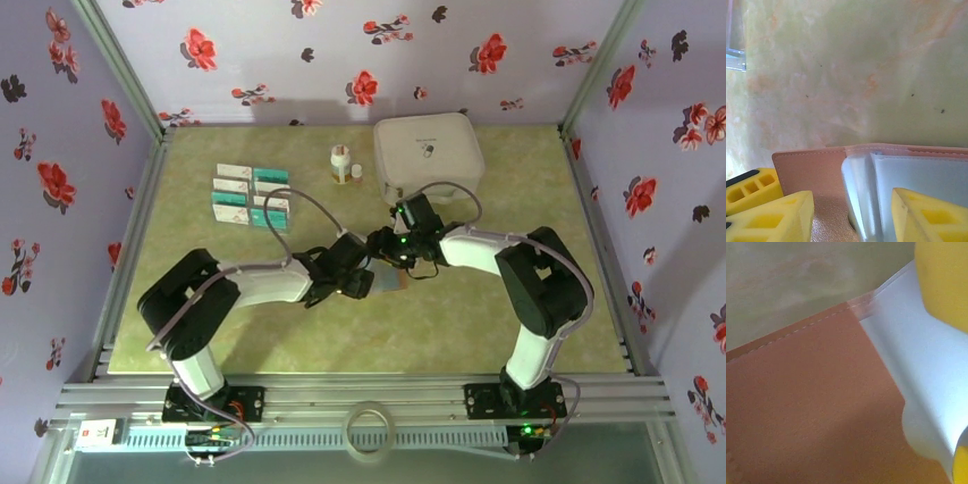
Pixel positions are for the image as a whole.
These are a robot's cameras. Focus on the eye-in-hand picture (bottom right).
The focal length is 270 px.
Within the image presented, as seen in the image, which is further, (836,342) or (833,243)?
(833,243)

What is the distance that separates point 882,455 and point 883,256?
0.254 ft

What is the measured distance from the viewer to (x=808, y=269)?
111 mm

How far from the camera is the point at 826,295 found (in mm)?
110

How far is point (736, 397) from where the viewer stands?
3.00 inches

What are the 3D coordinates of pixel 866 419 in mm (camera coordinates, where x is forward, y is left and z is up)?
(89, -6, -18)

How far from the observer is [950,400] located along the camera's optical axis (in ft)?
0.33

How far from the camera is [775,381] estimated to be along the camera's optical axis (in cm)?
8.1

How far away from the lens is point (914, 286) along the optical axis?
105mm

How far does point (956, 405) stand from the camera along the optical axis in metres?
0.10

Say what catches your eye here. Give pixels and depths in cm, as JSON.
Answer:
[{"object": "pale sheet", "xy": [937, 371], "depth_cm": 10.0}, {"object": "holder", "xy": [812, 427], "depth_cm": 8.3}]

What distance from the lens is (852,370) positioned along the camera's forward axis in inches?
3.58

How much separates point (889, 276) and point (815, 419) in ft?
0.21

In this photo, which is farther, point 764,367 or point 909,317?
point 909,317

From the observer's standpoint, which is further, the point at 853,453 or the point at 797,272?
the point at 797,272

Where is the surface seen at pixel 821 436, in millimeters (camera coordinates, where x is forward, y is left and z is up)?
(83, 8, -22)

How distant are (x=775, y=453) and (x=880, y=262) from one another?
82 millimetres
